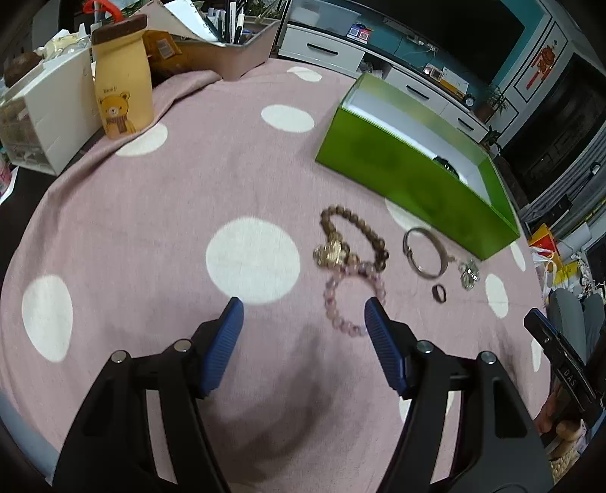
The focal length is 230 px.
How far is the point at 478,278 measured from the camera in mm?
225

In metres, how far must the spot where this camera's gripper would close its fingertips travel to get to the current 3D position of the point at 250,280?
0.049

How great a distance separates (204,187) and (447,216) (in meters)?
0.258

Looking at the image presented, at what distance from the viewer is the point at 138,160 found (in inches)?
7.09

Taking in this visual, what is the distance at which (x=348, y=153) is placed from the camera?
222mm

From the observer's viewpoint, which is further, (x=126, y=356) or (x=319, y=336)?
(x=319, y=336)

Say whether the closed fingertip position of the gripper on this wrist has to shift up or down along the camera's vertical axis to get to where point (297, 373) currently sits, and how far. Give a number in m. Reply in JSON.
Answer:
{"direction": "down", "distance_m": 0.054}

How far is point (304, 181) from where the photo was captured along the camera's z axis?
22.5 centimetres

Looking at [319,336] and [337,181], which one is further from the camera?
[337,181]

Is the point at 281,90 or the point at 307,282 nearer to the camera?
the point at 307,282

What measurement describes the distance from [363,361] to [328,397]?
0.038 meters

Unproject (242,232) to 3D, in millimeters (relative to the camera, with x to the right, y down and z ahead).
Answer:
(-47, -6, 178)

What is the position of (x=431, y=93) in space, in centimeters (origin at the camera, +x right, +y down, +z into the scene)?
(105.8, -120.3, 141.1)

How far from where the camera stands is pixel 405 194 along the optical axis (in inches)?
9.21

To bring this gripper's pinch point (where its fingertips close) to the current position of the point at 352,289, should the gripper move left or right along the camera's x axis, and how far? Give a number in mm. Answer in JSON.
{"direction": "right", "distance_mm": 40}

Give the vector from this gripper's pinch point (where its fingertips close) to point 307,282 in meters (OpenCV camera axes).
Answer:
(0.004, -0.003, 0.043)

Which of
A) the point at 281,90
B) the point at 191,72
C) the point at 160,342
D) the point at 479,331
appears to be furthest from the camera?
the point at 281,90

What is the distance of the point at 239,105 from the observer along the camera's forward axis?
0.265 metres

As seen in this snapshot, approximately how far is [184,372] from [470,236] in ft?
1.014

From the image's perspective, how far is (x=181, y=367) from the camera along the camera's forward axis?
2.44 inches

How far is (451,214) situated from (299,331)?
0.209 meters

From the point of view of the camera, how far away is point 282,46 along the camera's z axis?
4.147 ft

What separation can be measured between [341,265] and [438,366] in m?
0.124

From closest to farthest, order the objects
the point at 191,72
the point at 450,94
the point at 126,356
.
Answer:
the point at 126,356
the point at 191,72
the point at 450,94

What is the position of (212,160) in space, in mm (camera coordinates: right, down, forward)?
(-88, -77, 205)

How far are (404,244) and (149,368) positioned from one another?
0.751 ft

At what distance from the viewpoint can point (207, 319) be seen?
139 mm
